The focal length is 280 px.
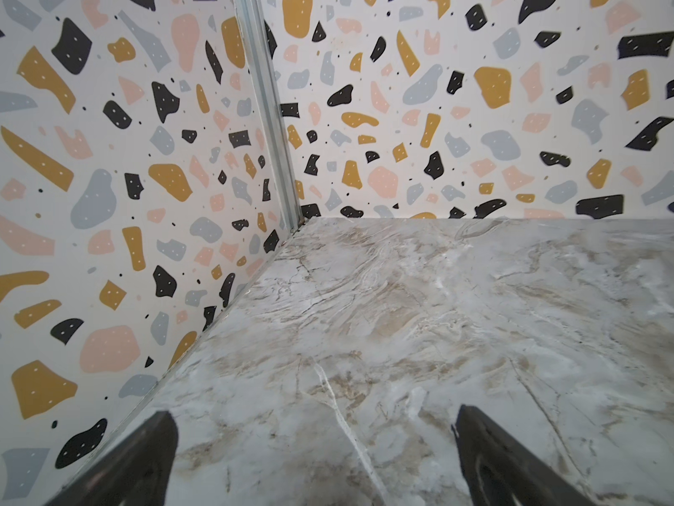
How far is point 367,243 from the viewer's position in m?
0.455

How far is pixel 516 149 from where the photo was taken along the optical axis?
0.445 meters

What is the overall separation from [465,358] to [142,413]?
30.1 cm

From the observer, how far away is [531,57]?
396 mm

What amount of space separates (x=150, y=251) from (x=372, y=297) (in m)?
0.271

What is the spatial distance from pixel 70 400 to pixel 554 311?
0.480 m

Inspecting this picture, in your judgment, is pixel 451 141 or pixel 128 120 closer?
pixel 128 120

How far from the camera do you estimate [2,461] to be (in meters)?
0.210

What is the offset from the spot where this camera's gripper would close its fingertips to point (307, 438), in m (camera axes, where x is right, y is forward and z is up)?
(-0.017, 0.122, -0.081)

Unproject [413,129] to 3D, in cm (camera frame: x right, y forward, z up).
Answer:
(11.9, 46.9, 18.3)

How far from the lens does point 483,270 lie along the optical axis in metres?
0.364

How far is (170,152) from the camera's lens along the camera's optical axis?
34.7cm

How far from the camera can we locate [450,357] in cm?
26.2

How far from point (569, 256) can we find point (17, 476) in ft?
1.968

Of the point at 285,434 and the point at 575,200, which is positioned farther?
the point at 575,200

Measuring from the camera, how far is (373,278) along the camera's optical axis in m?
0.377

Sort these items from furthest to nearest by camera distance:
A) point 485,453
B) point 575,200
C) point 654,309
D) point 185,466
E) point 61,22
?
1. point 575,200
2. point 654,309
3. point 61,22
4. point 185,466
5. point 485,453

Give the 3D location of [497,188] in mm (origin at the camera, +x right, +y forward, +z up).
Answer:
(254, 476, 95)

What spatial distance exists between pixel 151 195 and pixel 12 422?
231mm

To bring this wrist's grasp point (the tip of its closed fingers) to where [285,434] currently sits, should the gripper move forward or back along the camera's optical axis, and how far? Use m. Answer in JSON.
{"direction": "forward", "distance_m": 0.126}

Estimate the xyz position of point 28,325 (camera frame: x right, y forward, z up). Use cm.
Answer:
(-26.7, 22.5, -5.8)

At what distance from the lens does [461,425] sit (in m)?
0.092

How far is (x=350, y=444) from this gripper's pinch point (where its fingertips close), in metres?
0.141

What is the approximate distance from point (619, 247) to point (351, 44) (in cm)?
43.3

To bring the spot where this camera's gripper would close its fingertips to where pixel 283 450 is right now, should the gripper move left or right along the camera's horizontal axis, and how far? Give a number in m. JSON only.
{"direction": "left", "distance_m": 0.035}

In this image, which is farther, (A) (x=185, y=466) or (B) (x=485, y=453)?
(A) (x=185, y=466)

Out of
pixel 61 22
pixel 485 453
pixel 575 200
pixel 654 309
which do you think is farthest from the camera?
pixel 575 200
